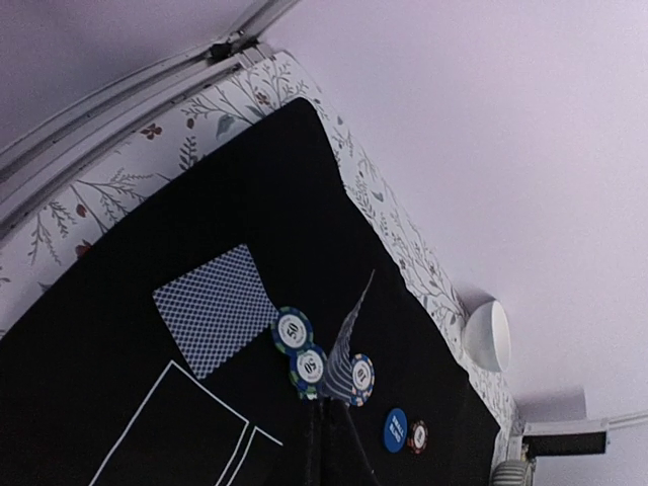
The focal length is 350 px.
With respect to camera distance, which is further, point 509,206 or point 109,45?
point 509,206

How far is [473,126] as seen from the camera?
36.8cm

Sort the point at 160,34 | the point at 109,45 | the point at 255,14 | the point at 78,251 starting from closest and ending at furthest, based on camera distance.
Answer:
the point at 78,251, the point at 109,45, the point at 160,34, the point at 255,14

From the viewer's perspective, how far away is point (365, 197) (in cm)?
40.7

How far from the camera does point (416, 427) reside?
345mm

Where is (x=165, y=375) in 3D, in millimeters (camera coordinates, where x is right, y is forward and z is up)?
(-91, 178, -80)

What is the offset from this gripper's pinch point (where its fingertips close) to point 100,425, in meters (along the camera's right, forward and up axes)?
(-0.117, 0.045, -0.048)

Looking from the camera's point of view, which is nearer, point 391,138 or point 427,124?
point 427,124

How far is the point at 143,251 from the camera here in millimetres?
187

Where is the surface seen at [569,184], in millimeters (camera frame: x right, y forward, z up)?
(319, 361, 69)

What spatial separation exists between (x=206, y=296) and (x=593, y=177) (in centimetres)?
45.4

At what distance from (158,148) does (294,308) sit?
15.8cm

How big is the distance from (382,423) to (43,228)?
1.087 feet

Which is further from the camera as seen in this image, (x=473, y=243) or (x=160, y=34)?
(x=473, y=243)

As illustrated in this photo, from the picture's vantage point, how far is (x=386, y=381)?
0.33m

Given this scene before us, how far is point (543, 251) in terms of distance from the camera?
1.432 ft

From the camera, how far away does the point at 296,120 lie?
1.009 feet

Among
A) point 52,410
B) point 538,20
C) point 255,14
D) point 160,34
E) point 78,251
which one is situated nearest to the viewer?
point 52,410

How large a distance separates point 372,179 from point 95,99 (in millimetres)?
327

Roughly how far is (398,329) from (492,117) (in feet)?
0.89

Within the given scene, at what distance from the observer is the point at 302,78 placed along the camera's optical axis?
0.38 m

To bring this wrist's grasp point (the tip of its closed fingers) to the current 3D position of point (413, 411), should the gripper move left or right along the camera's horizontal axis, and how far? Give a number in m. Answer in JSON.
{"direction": "right", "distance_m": 0.107}

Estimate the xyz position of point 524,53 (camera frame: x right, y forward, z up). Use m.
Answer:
(0.219, 0.289, 0.199)

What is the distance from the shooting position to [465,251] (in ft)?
1.61

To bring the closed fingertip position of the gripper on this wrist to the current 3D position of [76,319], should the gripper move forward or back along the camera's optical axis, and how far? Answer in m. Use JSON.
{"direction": "forward", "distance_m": 0.054}

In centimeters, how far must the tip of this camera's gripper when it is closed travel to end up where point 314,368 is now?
17.3

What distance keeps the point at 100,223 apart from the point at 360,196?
28.8cm
